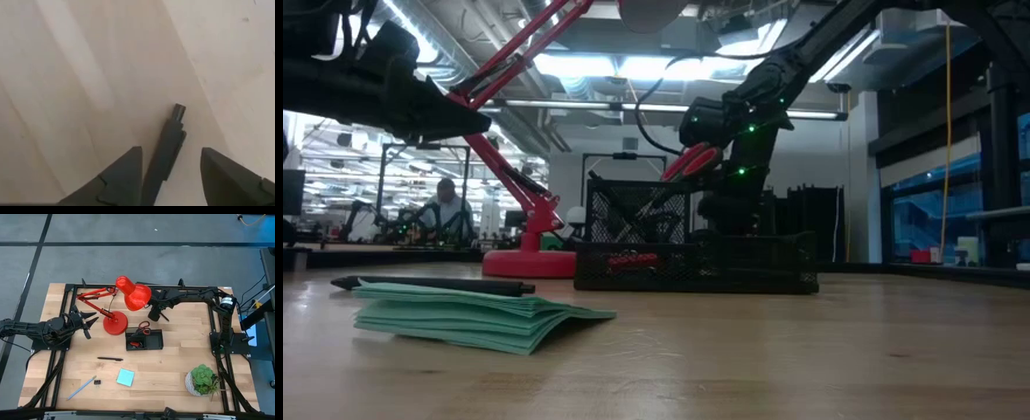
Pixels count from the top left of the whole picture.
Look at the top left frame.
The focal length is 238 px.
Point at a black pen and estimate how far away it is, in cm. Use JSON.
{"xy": [164, 151], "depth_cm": 13.2}
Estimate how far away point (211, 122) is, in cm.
14.4
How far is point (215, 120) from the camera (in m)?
0.145
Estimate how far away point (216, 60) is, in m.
0.142
